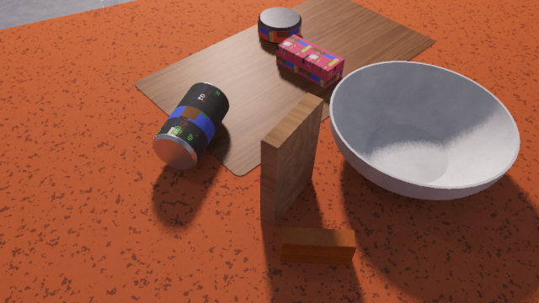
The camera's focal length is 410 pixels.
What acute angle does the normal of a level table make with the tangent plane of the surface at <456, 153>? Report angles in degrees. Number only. 62
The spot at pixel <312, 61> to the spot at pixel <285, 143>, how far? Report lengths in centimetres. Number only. 31.0
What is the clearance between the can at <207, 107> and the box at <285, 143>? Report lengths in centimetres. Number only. 10.9
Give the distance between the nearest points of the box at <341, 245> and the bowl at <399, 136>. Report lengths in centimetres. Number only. 7.1
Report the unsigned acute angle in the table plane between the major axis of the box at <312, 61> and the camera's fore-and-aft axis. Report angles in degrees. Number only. 50
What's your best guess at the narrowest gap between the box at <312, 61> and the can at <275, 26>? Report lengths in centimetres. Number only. 2.4
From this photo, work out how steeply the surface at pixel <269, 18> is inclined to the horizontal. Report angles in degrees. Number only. 0
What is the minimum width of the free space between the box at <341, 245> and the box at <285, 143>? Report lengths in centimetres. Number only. 2.7
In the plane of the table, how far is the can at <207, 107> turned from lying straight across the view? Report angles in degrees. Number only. 72
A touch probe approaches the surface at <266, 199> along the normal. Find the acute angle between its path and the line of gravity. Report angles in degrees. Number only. 90
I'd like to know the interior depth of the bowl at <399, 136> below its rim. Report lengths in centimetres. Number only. 7.4
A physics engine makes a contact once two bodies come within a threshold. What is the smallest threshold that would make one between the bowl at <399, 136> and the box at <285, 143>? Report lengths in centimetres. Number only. 2.9
